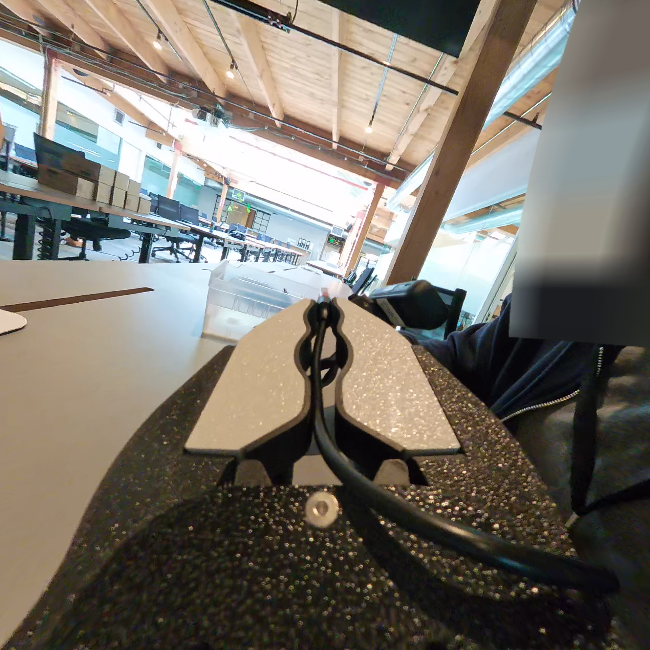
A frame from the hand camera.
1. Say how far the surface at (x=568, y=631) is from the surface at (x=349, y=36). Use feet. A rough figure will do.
15 ft
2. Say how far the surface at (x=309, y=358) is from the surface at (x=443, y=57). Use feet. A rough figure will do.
13 ft
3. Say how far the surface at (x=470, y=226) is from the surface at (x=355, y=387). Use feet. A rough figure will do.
16 ft
